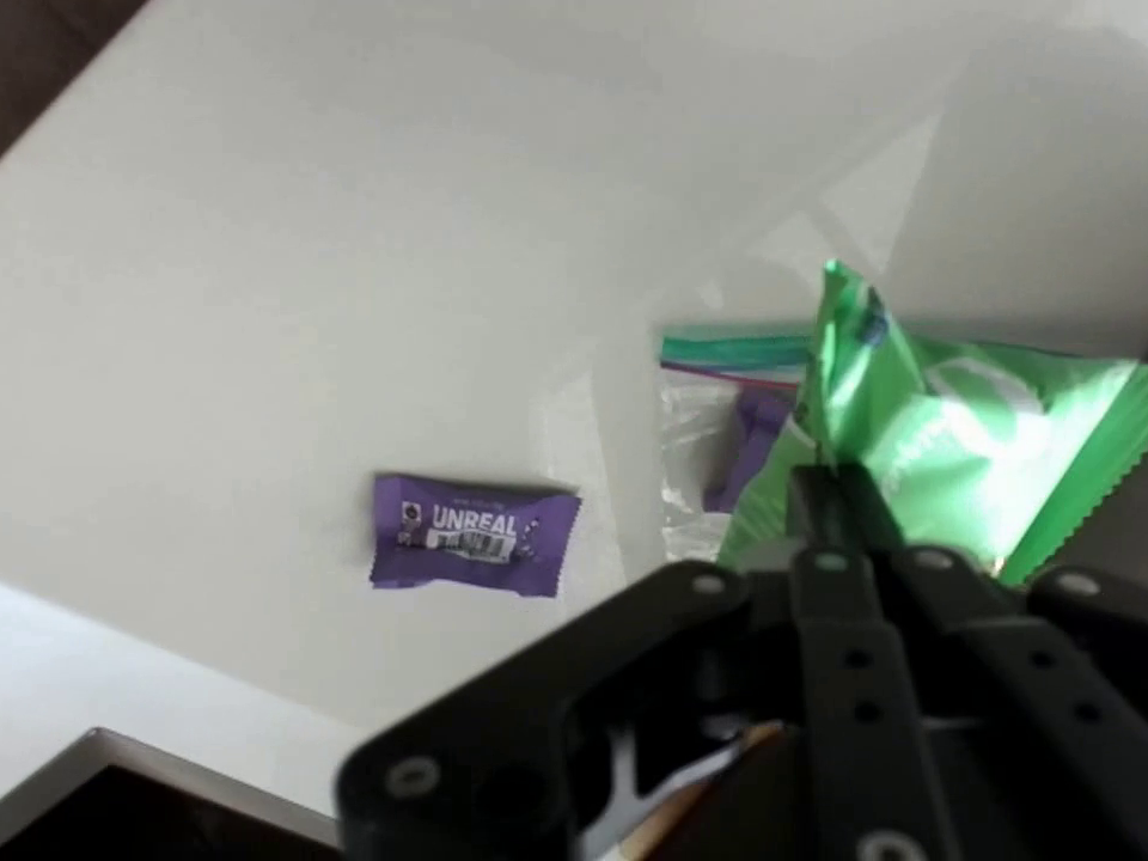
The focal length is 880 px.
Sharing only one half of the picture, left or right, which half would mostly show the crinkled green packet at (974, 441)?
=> right
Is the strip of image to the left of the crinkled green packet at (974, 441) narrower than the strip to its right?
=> no
